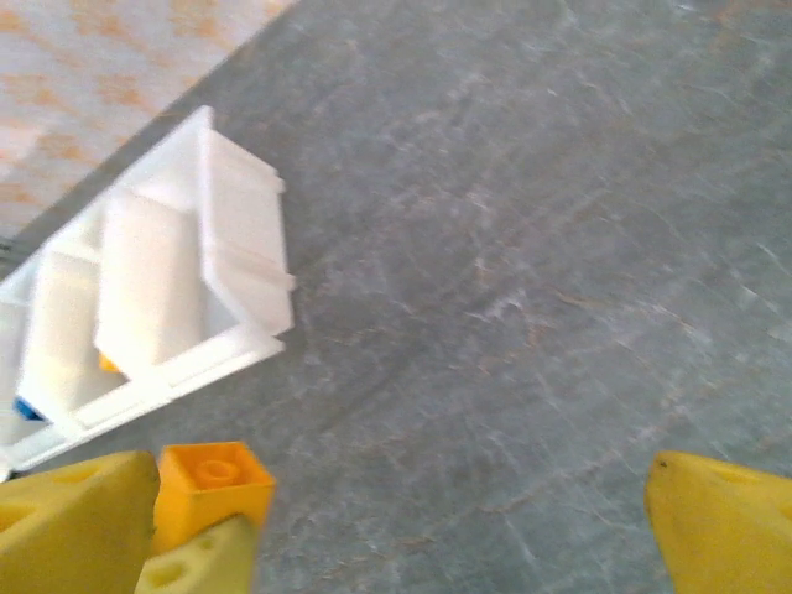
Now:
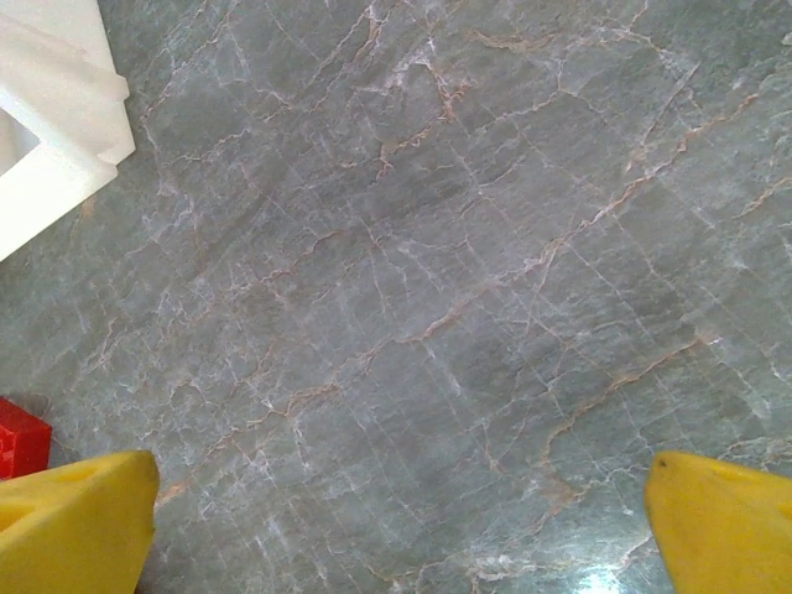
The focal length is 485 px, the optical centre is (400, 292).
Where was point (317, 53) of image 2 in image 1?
[437, 283]
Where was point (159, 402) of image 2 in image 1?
[280, 529]
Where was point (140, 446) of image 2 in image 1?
[258, 565]
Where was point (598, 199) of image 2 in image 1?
[641, 424]
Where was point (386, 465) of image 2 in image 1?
out of view
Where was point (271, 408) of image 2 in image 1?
[374, 550]
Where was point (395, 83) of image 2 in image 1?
[494, 314]
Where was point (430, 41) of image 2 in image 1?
[521, 290]
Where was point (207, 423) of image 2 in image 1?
[318, 554]
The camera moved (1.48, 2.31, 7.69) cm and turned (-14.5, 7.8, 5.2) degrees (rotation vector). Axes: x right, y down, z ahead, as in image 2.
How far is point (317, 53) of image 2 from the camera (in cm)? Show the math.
Match in image 1: (437, 283)
Lens distortion: small
Without the rotation = (437, 283) rotated by (14.5, -7.8, -5.2) degrees = (364, 157)
Disparity in y = 157 − 53 = 104 px
Pixels from centre = 157 − 292 = -135 px
Depth = (focal length × move down − pixels from centre × move ahead) / disparity = (485 × 2.31 − (-135) × 7.69) / 104 = (1120.35 − (-1038.15)) / 104 = 2158.5 / 104 = 20.8 cm
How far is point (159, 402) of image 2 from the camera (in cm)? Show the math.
Match in image 1: (280, 529)
Lens distortion: small
Without the rotation = (280, 529) rotated by (14.5, -7.8, -5.2) degrees = (237, 409)
Disparity in x = 237 − 159 = 78 px
Pixels from centre = 237 − 400 = -163 px
Depth = (focal length × move right − pixels from centre × move ahead) / disparity = (485 × 1.48 − (-163) × 7.69) / 78 = (717.8 − (-1253.47)) / 78 = 1971.27 / 78 = 25.3 cm
